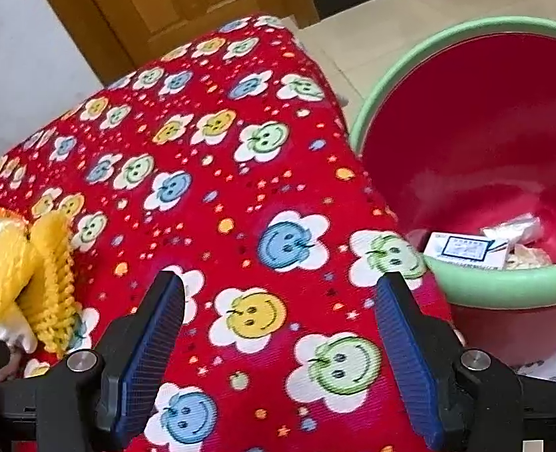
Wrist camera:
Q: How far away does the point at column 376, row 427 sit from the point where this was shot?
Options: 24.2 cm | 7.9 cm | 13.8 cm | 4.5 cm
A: 13.8 cm
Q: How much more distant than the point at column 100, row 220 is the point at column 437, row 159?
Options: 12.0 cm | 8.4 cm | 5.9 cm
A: 8.4 cm
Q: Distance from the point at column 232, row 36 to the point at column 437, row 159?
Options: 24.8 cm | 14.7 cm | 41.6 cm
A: 24.8 cm
